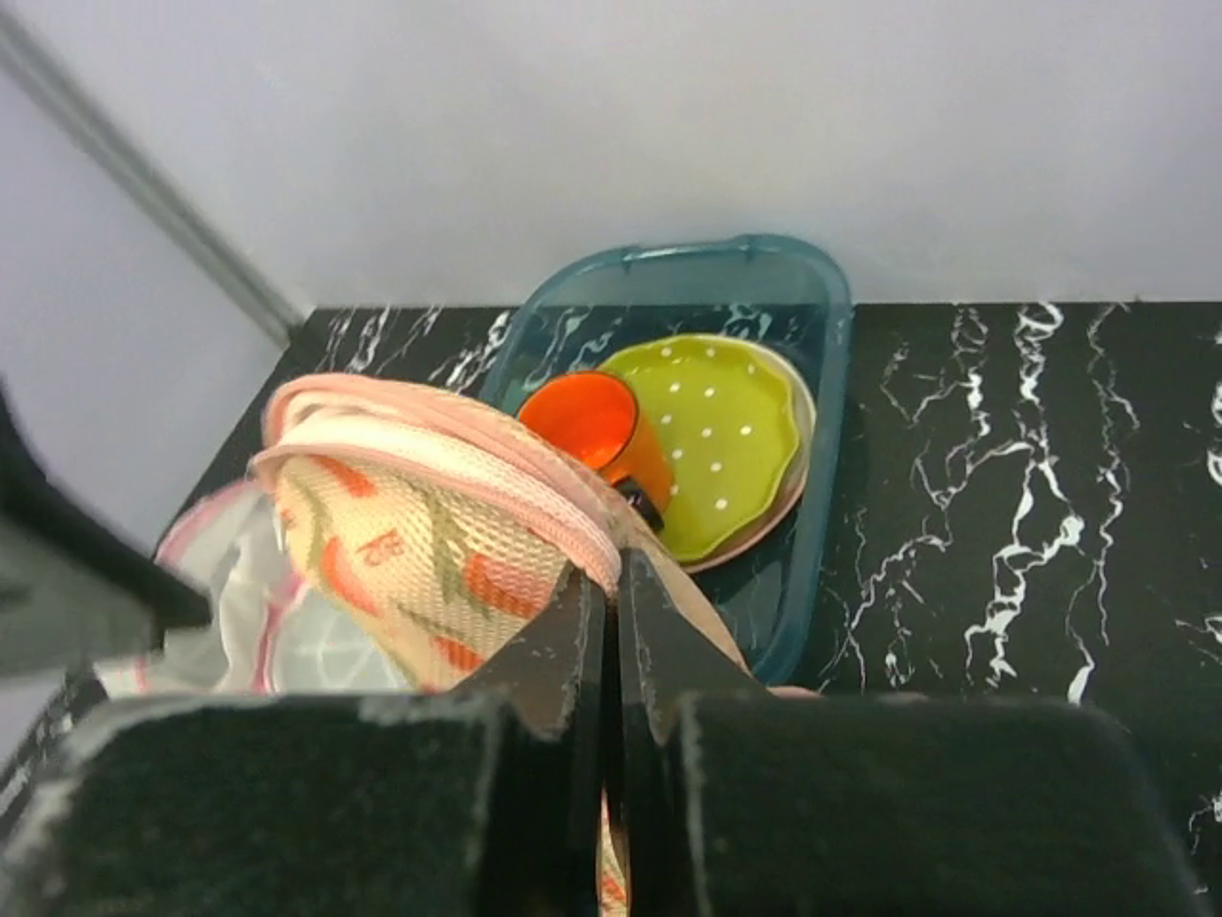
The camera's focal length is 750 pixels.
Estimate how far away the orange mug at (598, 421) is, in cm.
49.8
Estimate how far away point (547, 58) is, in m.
0.491
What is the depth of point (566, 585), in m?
0.121
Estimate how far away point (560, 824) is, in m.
0.054
